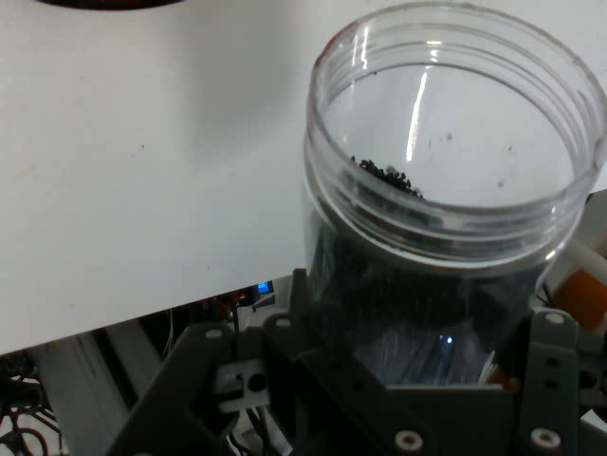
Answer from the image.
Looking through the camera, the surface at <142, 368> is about 25 in away.
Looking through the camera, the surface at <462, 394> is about 5 in away.
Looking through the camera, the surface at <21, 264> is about 11 in away.
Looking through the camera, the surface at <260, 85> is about 12 in away.
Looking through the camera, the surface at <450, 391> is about 5 in away.
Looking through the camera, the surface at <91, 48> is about 10 in away.
